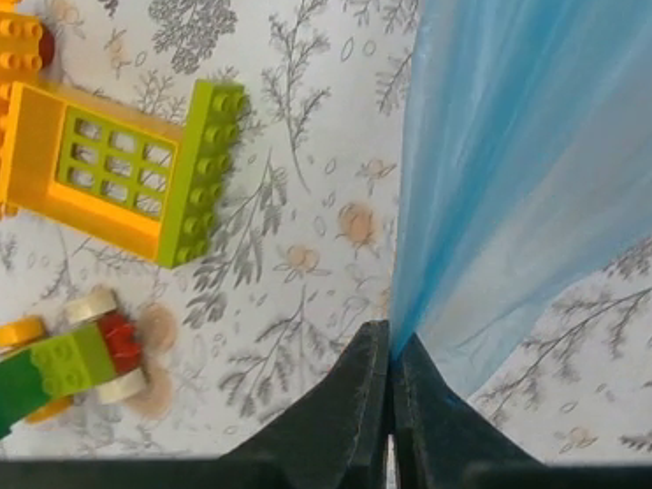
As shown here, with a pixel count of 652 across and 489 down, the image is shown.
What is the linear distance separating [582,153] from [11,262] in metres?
0.351

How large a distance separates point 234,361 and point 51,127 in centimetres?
16.1

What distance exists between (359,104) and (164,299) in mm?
163

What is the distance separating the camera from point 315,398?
100 mm

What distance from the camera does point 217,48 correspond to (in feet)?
1.178

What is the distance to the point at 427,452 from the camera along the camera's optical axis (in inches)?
3.07

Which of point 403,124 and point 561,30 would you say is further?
point 403,124

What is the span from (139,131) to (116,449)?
0.690 feet

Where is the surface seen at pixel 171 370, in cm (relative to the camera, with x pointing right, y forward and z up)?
(-8.9, 41.0, -7.3)

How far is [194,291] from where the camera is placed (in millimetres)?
393

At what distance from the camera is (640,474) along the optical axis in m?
0.032

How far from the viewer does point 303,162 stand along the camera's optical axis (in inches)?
13.75

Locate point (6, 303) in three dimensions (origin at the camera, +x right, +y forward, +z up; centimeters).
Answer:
(-20.3, 46.0, -3.8)

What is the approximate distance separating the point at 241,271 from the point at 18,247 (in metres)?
0.161

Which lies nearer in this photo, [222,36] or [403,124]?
[403,124]

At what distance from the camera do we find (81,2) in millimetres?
391

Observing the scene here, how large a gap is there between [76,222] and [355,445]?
13.05 inches

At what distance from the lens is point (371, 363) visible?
0.114 m

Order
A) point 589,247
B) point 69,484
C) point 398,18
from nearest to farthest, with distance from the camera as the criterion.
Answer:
point 69,484
point 589,247
point 398,18

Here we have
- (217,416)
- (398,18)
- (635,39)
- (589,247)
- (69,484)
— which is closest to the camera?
(69,484)

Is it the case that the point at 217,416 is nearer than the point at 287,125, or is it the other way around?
the point at 287,125

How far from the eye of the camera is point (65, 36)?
1.313 ft

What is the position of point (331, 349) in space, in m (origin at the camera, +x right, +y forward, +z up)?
(0.003, 0.361, -0.055)
